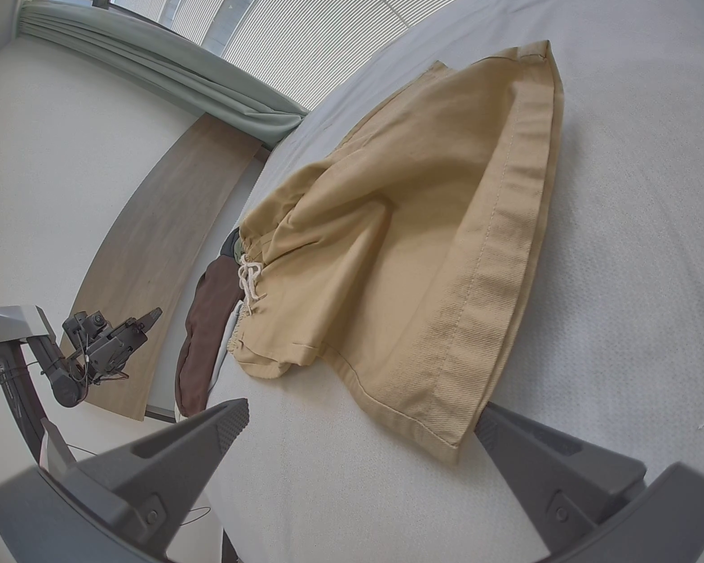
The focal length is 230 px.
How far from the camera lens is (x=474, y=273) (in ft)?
0.310

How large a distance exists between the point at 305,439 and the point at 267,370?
0.094 meters

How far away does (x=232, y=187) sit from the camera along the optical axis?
41.86 inches

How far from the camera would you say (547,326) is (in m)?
0.082

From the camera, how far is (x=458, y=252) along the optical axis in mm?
105

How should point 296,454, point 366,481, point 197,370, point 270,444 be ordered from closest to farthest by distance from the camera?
point 366,481 → point 296,454 → point 270,444 → point 197,370

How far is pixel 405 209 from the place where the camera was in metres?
0.176

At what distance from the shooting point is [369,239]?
185 mm

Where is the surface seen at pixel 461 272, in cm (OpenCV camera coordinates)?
(5.0, -0.4, 9.9)

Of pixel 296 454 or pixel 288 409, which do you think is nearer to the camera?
pixel 296 454

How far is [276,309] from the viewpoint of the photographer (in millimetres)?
278

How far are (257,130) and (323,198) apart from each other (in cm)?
122.0

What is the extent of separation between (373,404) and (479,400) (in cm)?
6.1

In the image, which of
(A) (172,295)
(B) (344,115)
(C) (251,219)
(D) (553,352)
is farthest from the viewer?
(A) (172,295)

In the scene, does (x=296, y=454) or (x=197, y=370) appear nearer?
(x=296, y=454)

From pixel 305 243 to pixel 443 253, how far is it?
160 mm

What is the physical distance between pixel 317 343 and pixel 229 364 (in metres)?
0.295

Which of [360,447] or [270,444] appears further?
[270,444]

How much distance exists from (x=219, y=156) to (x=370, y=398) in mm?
1378

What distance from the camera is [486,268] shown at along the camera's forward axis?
0.301 feet

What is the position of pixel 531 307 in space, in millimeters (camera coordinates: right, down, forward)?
(84, 12, 91)

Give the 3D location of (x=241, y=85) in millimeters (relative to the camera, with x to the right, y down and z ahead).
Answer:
(-554, -979, 880)

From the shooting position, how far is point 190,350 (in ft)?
1.510
